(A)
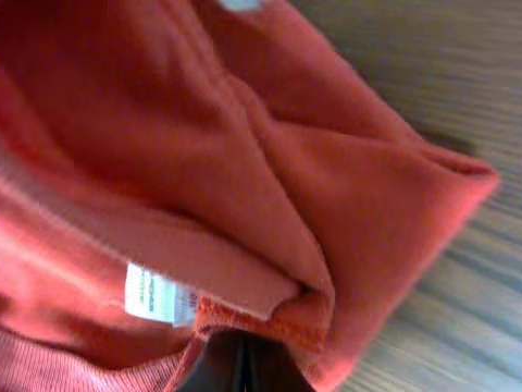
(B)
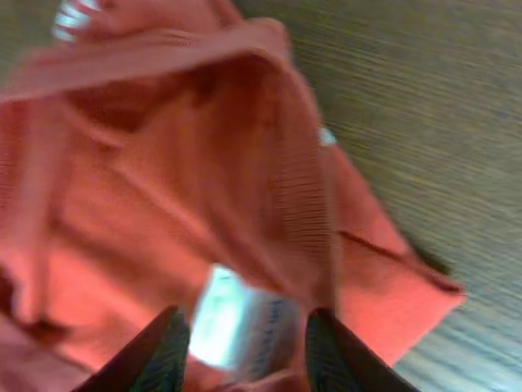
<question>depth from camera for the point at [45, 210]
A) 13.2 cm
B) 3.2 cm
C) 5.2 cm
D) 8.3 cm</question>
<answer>A</answer>
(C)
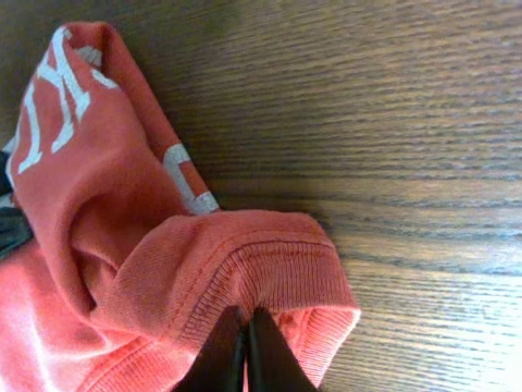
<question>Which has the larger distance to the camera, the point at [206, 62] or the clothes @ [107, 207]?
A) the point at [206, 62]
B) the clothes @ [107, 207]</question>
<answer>A</answer>
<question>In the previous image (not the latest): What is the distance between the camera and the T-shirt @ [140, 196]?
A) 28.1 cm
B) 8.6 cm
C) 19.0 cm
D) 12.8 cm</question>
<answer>D</answer>
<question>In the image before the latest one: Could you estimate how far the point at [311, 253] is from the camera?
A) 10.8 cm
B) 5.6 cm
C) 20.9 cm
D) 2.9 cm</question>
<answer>A</answer>
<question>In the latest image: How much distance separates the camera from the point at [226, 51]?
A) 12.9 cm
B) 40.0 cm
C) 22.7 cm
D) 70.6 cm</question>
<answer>A</answer>
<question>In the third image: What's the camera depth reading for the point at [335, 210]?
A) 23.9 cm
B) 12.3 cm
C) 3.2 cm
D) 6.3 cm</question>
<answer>B</answer>
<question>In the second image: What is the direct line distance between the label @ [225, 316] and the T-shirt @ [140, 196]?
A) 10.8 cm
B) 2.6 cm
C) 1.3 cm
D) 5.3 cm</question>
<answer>D</answer>
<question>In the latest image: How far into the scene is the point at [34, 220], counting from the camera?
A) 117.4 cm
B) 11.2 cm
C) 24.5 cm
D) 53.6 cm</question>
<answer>B</answer>
